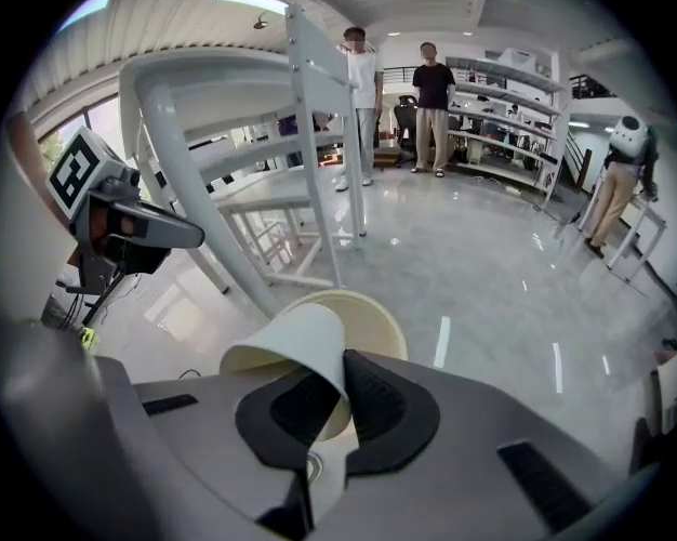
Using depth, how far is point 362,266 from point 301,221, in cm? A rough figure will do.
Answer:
Approx. 72 centimeters
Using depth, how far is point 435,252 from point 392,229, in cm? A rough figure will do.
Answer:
Approx. 32 centimeters
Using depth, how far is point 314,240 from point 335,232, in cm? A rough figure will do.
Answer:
Approx. 17 centimeters
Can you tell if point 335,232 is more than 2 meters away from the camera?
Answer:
No
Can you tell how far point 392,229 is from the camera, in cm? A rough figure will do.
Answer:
Approx. 100 centimeters
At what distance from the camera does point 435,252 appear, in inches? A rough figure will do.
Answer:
Approx. 31 inches
